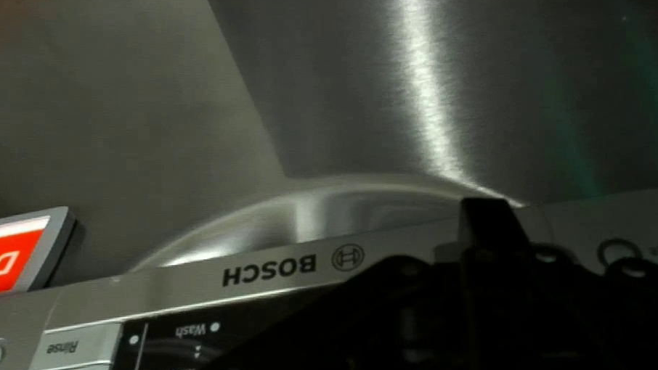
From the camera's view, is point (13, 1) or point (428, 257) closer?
point (428, 257)

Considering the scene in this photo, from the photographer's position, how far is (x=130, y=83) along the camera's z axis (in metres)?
0.371

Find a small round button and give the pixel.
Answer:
(619, 253)

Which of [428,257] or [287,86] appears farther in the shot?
[287,86]

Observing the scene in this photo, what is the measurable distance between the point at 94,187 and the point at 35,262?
0.058 metres

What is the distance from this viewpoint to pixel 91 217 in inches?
10.61

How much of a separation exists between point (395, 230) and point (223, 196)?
10.0cm

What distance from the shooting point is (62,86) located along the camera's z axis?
391 millimetres

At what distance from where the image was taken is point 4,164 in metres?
0.328

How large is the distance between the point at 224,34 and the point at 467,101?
20.6 cm

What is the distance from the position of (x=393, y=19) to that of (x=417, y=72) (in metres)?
0.072

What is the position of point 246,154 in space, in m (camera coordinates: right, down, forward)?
(-0.041, -0.016, 0.277)

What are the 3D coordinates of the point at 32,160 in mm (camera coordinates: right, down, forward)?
(-167, -14, 324)

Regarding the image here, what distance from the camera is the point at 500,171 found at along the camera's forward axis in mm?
222

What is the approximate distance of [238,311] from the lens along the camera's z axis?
0.184 m

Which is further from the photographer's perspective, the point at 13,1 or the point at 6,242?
the point at 13,1

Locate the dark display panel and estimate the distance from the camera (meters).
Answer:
[157,350], 0.183 meters

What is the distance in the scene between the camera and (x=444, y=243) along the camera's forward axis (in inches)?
7.06

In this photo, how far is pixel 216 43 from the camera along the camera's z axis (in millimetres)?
385
